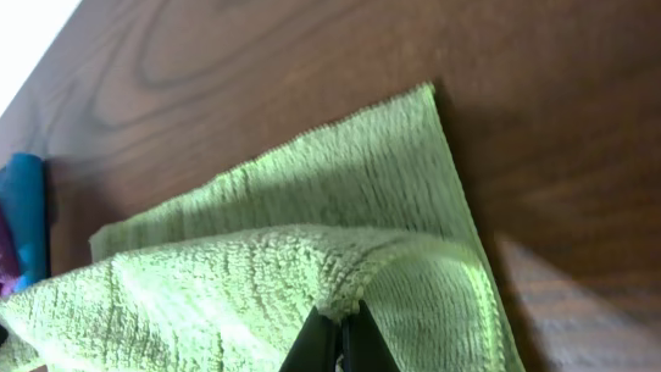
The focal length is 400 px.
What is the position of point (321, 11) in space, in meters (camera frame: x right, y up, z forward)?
(-0.004, 0.072, 0.163)

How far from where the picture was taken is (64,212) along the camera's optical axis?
35.8 cm

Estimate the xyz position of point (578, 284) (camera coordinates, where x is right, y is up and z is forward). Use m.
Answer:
(0.067, -0.027, 0.105)

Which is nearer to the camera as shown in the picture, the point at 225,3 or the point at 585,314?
the point at 585,314

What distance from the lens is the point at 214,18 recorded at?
212mm

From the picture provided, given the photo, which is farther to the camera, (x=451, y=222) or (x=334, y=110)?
(x=334, y=110)

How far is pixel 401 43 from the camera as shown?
139 millimetres

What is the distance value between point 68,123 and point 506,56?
369 mm

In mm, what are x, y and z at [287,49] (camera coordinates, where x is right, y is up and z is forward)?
(-19, 61, 176)

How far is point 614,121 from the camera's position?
0.328 feet

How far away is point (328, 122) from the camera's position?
160 mm

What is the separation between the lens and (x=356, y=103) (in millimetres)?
152

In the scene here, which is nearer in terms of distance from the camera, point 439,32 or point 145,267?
point 439,32

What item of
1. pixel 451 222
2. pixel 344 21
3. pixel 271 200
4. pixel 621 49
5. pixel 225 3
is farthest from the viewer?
pixel 225 3

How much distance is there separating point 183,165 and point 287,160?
0.088 meters

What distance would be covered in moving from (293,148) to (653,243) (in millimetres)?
123

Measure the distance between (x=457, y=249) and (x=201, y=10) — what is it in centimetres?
18.8

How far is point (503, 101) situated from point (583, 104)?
0.021 m

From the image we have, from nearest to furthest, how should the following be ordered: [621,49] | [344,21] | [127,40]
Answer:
[621,49], [344,21], [127,40]

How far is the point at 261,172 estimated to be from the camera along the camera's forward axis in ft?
0.601

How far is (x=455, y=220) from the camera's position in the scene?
126 millimetres

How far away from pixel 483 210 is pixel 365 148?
1.82 inches

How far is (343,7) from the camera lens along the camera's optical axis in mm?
156
